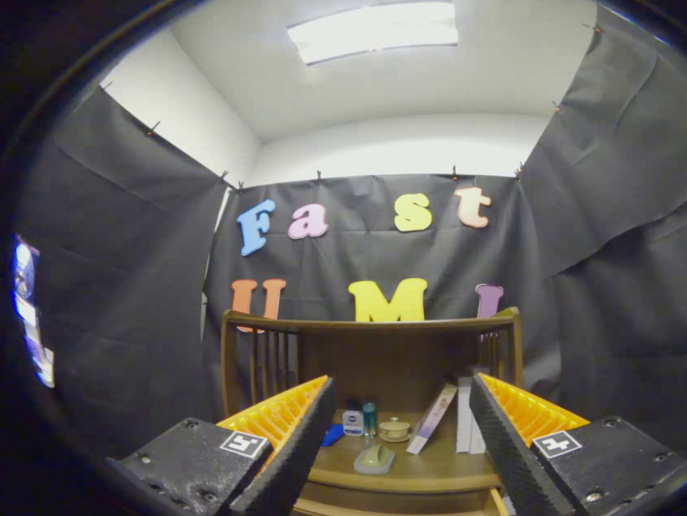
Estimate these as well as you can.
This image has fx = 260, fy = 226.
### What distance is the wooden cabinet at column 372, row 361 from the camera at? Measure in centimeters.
Depth: 69.1 cm.

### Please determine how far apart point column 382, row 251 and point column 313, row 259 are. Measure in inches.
Straight line: 13.2 in.

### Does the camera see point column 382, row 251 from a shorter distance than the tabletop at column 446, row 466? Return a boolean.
false

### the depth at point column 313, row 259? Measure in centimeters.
Somewhere near 126.6 cm.

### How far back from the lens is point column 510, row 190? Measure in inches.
Looks like 47.7 in.

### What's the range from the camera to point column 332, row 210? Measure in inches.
About 54.9 in.

